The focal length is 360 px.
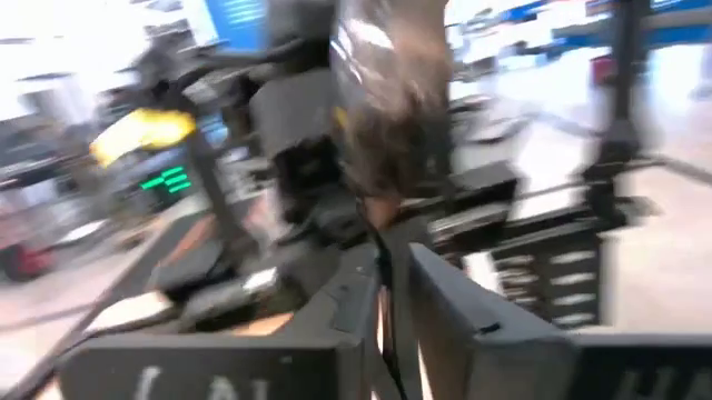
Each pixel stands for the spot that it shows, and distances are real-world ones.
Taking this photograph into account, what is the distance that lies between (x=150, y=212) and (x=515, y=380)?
5.10 m

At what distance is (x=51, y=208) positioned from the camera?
3.74m

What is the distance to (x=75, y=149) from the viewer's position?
3.87 meters

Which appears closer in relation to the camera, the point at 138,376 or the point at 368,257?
the point at 138,376

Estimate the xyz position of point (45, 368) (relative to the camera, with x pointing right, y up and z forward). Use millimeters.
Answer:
(-538, -284, 612)

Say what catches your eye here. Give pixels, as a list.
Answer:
- thin strip (385, 250)

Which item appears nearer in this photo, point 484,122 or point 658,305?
point 484,122

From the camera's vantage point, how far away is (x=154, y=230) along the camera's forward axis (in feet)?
12.61

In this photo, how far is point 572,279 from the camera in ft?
1.94

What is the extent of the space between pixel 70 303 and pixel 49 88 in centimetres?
258.7

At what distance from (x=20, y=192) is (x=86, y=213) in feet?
1.86

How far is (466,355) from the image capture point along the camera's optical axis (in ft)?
0.20

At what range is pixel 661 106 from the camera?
11.129 feet

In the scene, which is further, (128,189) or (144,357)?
(128,189)

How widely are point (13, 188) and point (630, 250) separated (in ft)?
16.27

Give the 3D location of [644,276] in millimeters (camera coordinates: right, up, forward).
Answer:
(1279, -327, 1593)

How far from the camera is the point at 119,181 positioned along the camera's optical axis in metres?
4.26

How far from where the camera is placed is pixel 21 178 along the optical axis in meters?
3.45
